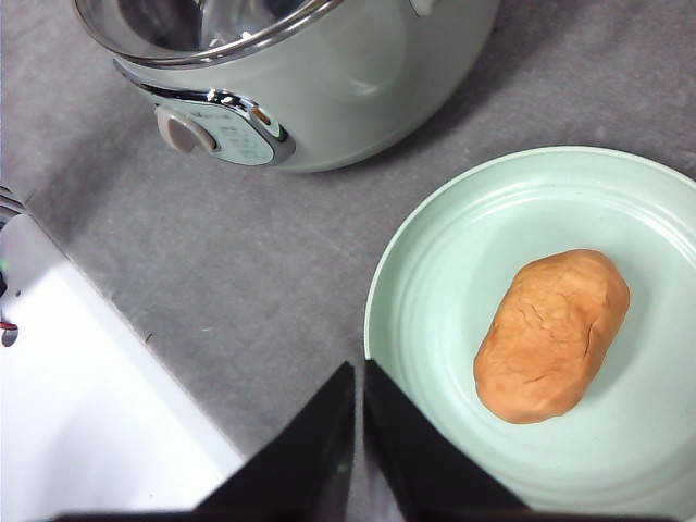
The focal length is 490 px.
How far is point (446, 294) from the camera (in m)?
0.298
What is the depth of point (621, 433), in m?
0.245
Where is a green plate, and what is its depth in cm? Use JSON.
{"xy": [620, 454], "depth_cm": 24.2}
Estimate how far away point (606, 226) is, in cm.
27.4
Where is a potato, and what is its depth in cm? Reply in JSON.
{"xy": [561, 310], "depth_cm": 22.2}
